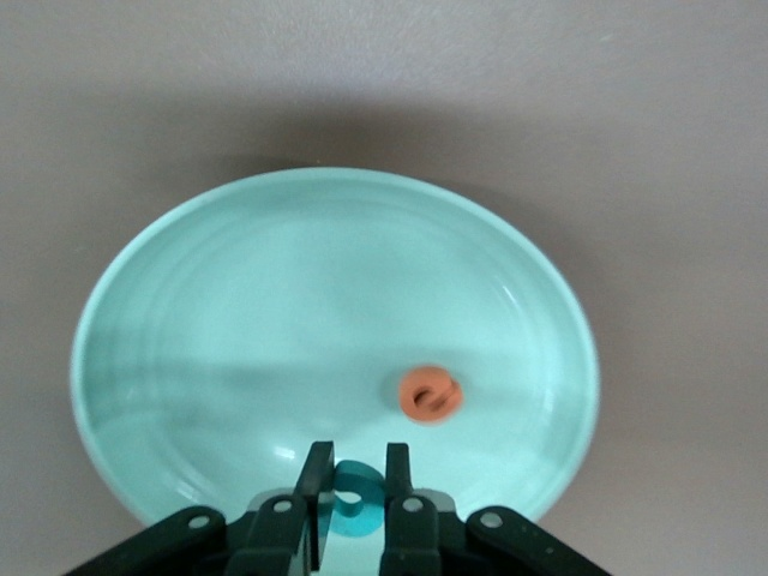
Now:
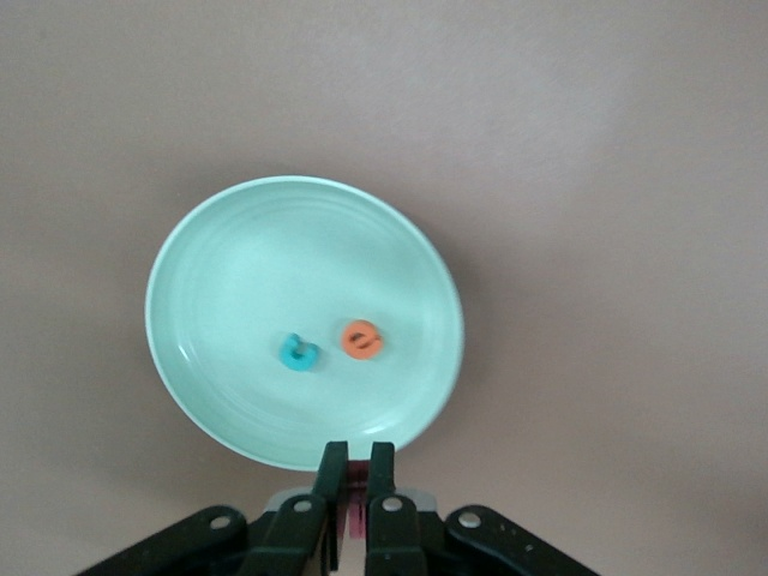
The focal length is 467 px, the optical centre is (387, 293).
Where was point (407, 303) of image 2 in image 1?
[487, 328]
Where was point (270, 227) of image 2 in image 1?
[241, 267]
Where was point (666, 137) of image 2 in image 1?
out of view
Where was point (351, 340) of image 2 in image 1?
[414, 398]
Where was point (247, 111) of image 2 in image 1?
[141, 78]
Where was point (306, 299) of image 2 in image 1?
[329, 358]
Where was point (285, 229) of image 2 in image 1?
[265, 265]
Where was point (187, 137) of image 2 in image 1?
[56, 152]
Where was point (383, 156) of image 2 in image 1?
[399, 100]
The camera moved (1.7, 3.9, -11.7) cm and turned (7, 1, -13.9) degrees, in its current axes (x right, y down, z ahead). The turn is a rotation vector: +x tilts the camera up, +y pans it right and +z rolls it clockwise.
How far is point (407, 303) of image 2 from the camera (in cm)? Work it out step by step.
Match in image 1: (487, 328)
Lens distortion: small
Without the rotation = (487, 328) rotated by (-7, -1, 13.9) degrees = (462, 408)
Parallax in y = 408 - 303 = 105 px
Pixels from centre = 408 - 293 = 115 px
Depth = (focal length * move down - pixels from centre * move ahead) / parallax = (467 * 3.9 - 115 * (-11.7)) / 105 = (1821.3 - (-1345.5)) / 105 = 3166.8 / 105 = 30.2 cm
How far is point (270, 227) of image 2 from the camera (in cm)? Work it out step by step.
Match in image 1: (241, 267)
Lens distortion: small
Without the rotation = (241, 267) rotated by (-7, -1, 13.9) degrees = (236, 288)
Parallax in y = 288 - 227 = 61 px
Pixels from centre = 288 - 293 = -5 px
Depth = (focal length * move down - pixels from centre * move ahead) / parallax = (467 * 3.9 - (-5) * (-11.7)) / 61 = (1821.3 - 58.5) / 61 = 1762.8 / 61 = 28.9 cm
